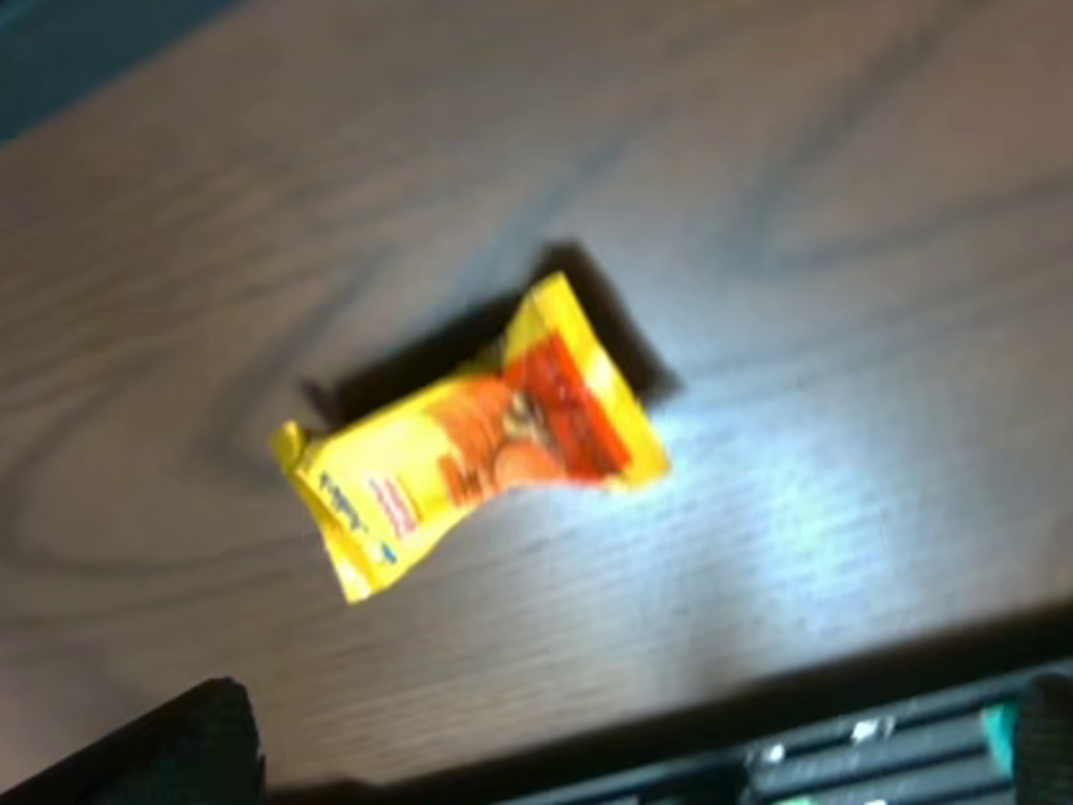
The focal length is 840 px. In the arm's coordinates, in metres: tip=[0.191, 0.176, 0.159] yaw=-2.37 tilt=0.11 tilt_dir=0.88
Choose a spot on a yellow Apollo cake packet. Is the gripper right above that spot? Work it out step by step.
Yellow Apollo cake packet: pixel (532, 416)
Going straight down, the gripper lands at: (693, 305)
Offset right in the picture ≈ -0.043 m
Offset up in the picture ≈ -0.026 m
Picture right, in the arm's axes = (cos(yaw), sin(yaw)) = (cos(-2.37), sin(-2.37)) = (-0.717, -0.697)
Picture up, in the arm's axes = (-sin(yaw), cos(yaw)) = (0.697, -0.717)
Move = offset right * picture right + offset up * picture up = -0.043 * (-0.717, -0.697) + (-0.026) * (0.697, -0.717) = (0.013, 0.049) m
New position = tip + move = (0.191, 0.176) + (0.013, 0.049) = (0.204, 0.225) m
Distance to move = sqrt(0.013^2 + 0.049^2) = 0.051 m
Lined up (within 0.02 m)? 0.051 >= 0.02, so no
